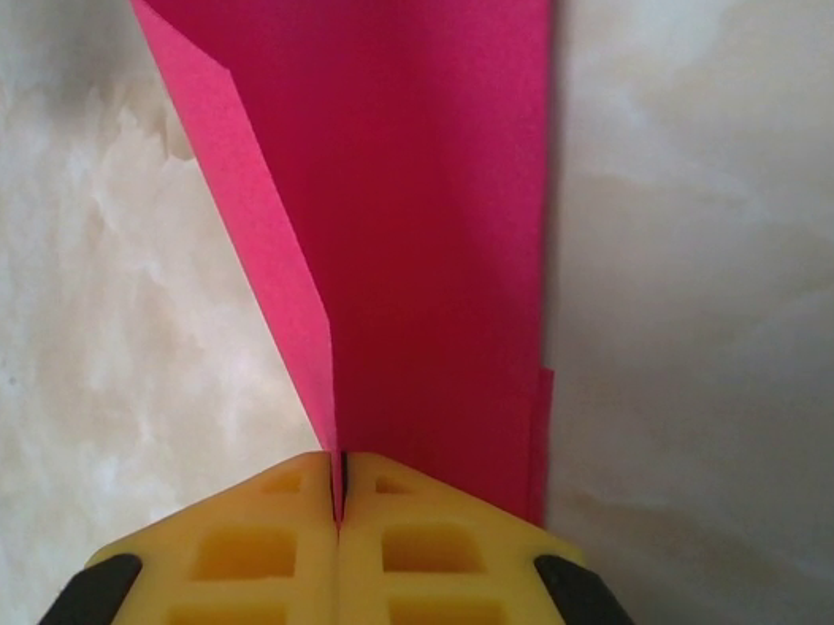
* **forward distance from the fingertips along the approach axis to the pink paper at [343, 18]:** 1.5 in
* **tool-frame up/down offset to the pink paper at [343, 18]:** up 2.5 in
